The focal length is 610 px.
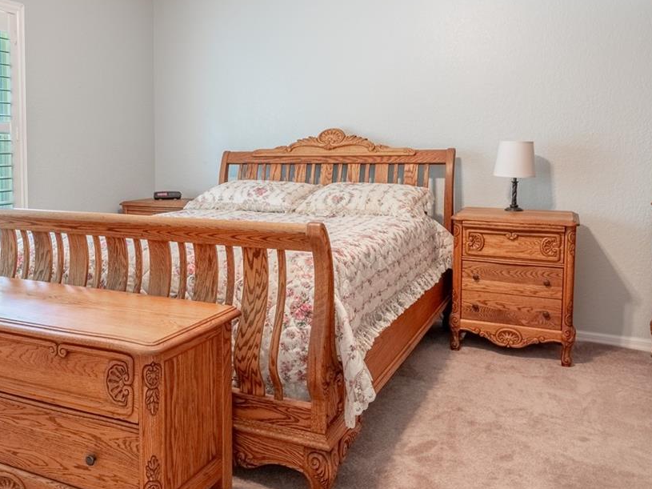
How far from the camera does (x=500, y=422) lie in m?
3.00

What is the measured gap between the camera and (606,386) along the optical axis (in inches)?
139

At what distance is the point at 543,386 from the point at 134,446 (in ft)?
8.02

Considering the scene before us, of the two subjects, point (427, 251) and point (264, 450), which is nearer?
point (264, 450)

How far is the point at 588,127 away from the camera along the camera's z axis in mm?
4095

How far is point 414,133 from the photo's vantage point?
444cm

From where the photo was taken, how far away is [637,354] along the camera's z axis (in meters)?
4.11

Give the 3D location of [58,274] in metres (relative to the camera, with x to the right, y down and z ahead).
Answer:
(-1.06, 0.13, 2.31)

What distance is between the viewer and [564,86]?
4.10 meters

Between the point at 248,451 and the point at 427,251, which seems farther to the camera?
the point at 427,251

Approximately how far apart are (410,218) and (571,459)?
1.51 meters

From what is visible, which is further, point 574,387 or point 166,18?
point 166,18

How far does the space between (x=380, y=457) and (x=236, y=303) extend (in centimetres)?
87

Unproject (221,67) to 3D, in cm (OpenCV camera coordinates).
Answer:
(-86, -145, 484)

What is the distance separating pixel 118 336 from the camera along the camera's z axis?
161cm

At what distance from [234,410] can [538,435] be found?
4.63ft

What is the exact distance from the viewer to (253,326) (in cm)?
207

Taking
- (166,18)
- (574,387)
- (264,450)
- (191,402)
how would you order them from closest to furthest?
(191,402) → (264,450) → (574,387) → (166,18)

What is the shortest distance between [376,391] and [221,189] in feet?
6.89

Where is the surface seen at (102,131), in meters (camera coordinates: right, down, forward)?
(-1.71, -0.86, 4.40)

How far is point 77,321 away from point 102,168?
2.98m

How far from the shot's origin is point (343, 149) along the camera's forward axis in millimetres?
4503

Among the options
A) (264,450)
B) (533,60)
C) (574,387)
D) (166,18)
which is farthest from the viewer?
(166,18)
